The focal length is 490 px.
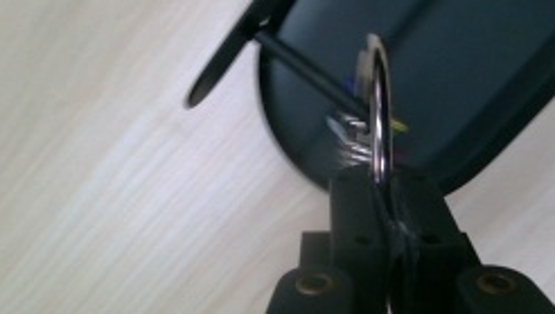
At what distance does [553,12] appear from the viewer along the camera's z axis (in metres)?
0.277

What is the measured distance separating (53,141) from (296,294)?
298 millimetres

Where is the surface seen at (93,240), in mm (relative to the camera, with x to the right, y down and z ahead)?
(-120, 55, 336)

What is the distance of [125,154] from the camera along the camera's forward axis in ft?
1.063

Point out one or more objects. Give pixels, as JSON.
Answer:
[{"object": "key ring", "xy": [377, 111]}]

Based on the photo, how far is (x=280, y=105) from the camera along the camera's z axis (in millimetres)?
305

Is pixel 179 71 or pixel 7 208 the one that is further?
pixel 7 208

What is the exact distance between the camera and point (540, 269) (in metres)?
0.301

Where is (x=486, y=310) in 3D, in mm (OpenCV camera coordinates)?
(28, 21, 62)

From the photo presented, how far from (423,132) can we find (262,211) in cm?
11.3

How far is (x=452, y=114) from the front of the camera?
0.293m

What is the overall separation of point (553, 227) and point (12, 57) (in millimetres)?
357

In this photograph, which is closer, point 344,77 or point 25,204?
point 344,77

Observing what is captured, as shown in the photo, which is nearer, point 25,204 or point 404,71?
point 404,71

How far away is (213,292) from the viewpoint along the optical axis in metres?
0.331

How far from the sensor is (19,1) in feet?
1.040

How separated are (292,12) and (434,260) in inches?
9.52

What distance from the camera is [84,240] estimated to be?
1.104ft
